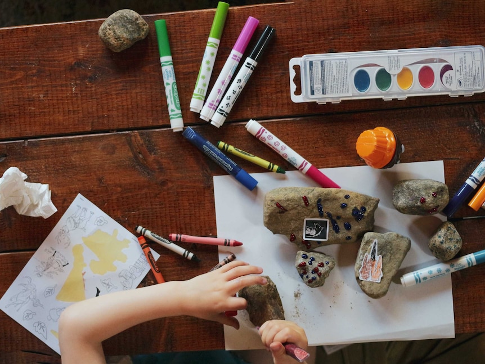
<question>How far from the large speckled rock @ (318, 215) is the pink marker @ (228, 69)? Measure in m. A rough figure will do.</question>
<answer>0.21</answer>
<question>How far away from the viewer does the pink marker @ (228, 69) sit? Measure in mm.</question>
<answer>778</answer>
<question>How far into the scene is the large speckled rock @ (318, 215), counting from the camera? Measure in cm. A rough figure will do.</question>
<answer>77</answer>
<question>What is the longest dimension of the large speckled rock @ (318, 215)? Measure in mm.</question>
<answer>131</answer>
